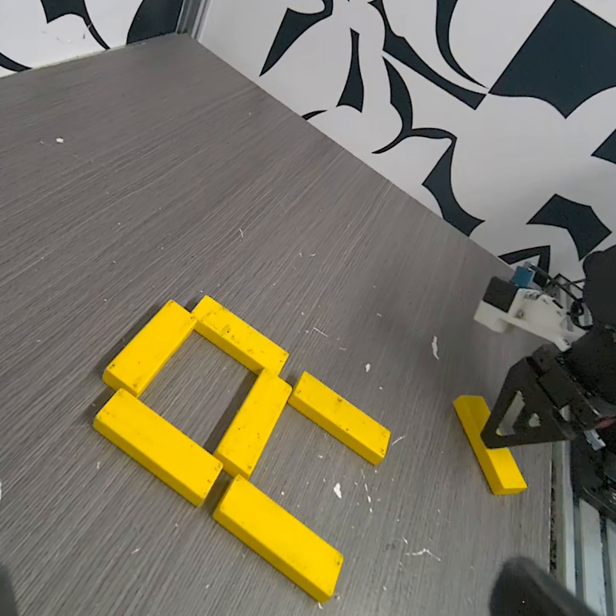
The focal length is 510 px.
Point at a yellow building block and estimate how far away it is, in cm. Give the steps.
Location: (263, 525)
Endpoints: (224, 495), (336, 582)
Span in pixels = √((336 - 224)² + (582 - 495)²) = 142 px
Actual span ≈ 9.0 cm
Depth = focal length · actual span / span in pixels = 510 · 9.0 / 142 = 32.3 cm
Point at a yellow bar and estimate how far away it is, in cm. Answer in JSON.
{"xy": [242, 443], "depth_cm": 37.0}
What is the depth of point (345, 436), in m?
0.417
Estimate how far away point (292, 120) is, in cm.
79.4
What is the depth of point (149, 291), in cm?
44.7
